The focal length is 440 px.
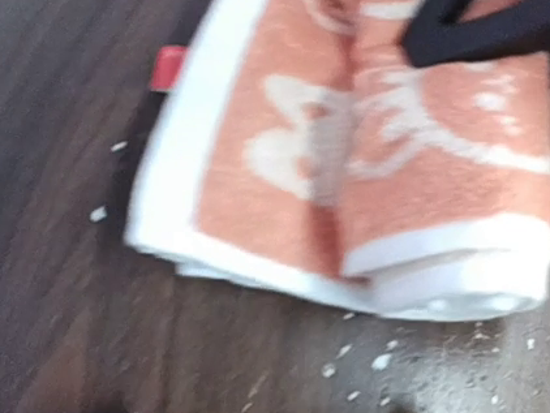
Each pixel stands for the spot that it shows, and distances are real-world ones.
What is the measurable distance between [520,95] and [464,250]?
40 millimetres

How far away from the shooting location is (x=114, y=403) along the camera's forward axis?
0.104m

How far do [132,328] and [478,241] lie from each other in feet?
0.291

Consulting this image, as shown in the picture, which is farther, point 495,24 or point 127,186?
point 127,186

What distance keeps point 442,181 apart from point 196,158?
5.6 centimetres

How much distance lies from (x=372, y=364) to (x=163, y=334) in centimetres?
5.8

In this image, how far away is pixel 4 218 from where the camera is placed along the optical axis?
0.380 feet

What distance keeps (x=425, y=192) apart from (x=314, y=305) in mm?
50

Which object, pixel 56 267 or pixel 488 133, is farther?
pixel 56 267

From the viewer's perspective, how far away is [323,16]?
126mm

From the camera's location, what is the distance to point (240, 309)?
0.117 m

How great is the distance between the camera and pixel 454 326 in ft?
0.399

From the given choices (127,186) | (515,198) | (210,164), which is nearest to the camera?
(515,198)

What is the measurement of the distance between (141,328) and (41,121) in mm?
73

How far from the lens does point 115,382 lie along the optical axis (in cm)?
10.6

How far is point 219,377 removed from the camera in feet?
0.361

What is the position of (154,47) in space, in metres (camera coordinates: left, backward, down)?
(0.042, -0.140, -0.054)

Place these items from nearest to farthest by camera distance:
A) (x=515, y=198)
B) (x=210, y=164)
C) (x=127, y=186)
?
(x=515, y=198) → (x=210, y=164) → (x=127, y=186)

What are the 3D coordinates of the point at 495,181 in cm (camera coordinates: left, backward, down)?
(-4.3, -7.9, -0.5)

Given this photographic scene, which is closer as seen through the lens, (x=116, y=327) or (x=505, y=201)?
(x=505, y=201)

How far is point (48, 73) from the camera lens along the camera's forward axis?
0.132 metres

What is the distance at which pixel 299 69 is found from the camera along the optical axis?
0.389 ft

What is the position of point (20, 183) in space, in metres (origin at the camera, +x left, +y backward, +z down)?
(0.078, -0.120, -0.008)
